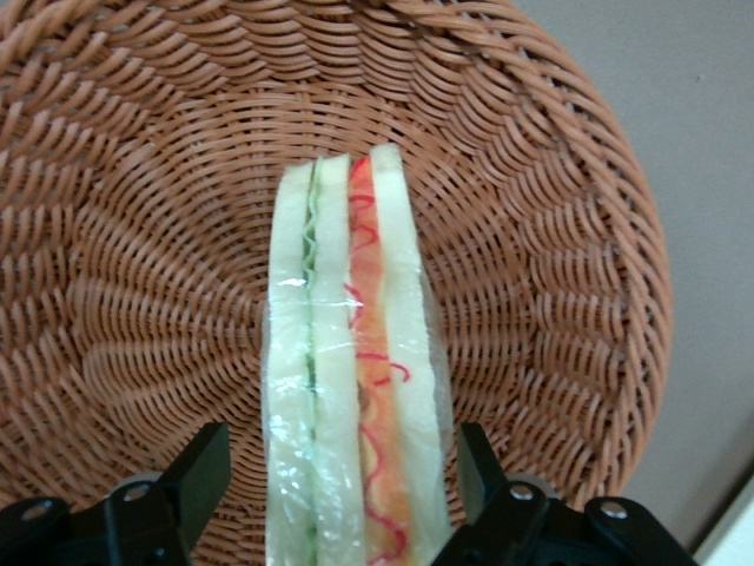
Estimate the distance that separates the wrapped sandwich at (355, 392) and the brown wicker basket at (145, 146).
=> I get 14.6 centimetres.
